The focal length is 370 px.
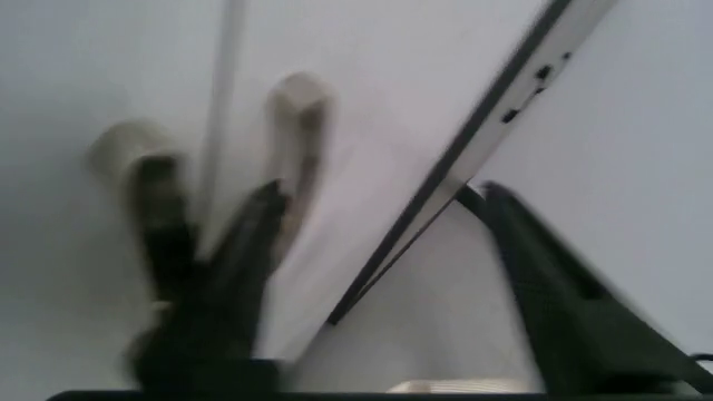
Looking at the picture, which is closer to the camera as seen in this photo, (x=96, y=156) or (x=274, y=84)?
(x=96, y=156)

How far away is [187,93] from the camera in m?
0.126

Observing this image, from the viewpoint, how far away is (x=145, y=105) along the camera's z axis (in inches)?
4.50

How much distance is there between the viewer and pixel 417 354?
937 millimetres

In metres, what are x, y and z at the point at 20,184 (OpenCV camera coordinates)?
(-0.089, -0.006, 0.096)

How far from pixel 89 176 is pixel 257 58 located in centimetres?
7.4

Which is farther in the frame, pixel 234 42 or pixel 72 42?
pixel 234 42

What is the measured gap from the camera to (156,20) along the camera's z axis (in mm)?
104

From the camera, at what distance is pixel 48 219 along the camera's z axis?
0.351 ft

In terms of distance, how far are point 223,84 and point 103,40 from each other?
0.045 metres

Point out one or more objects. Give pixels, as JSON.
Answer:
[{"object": "handles", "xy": [295, 106]}]

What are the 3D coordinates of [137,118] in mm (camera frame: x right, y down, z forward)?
(-68, -28, 114)

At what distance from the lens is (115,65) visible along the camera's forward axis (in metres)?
0.100

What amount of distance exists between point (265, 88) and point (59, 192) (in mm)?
85

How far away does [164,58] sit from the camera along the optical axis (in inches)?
4.40

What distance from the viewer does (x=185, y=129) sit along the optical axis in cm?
13.4

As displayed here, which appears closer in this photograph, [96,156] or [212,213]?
[96,156]

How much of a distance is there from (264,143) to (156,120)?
0.062 meters
